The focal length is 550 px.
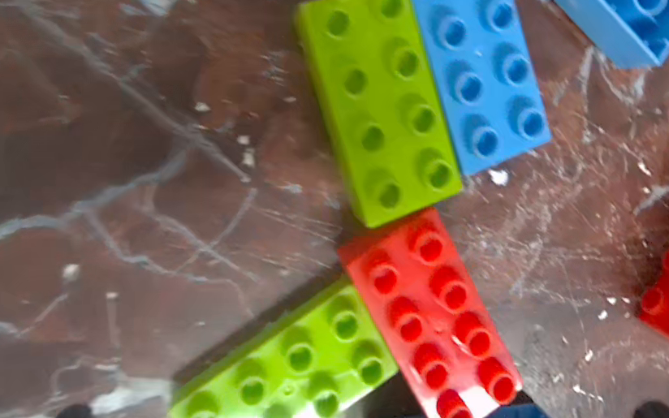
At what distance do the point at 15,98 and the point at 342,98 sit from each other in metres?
0.09

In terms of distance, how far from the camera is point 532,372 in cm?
20.4

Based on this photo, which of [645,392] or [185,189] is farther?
[645,392]

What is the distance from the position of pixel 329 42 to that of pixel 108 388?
116 millimetres

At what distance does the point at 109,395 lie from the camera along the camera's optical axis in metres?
0.18

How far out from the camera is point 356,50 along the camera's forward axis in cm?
15.2

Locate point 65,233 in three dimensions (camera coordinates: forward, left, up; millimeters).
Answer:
(165, 77, -5)

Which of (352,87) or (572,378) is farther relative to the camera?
(572,378)

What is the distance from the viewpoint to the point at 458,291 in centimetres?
17.1

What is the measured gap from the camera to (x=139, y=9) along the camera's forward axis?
15.7 centimetres

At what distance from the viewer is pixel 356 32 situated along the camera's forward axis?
0.15m

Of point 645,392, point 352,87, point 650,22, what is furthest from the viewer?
point 645,392

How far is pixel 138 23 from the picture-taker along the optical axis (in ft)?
0.52

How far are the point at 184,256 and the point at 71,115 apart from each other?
0.166 ft

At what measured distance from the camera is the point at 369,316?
0.584 feet

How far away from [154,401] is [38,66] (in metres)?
0.10

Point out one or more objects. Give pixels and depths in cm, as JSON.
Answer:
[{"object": "lime green brick", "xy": [376, 103], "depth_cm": 15.6}, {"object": "red brick", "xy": [433, 316], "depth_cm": 17.2}]

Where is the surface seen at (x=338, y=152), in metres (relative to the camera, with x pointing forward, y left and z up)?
(0.170, -0.002, 0.017)
